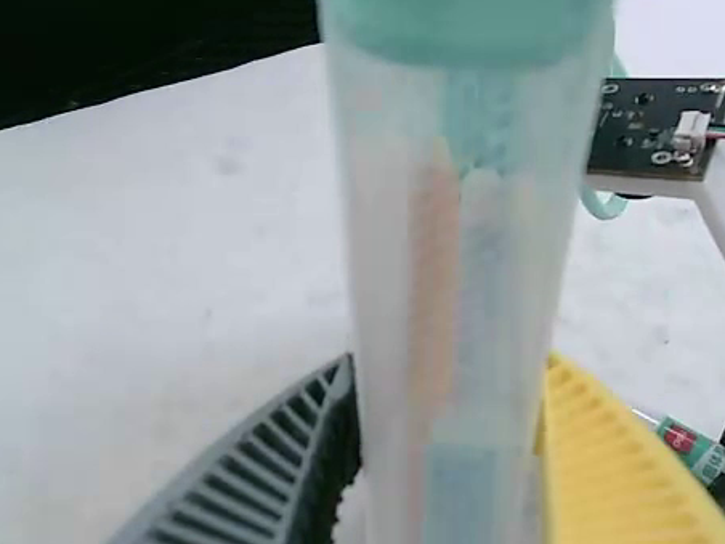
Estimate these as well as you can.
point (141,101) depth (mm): 434
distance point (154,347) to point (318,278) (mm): 73
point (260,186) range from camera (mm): 371
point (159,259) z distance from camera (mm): 339
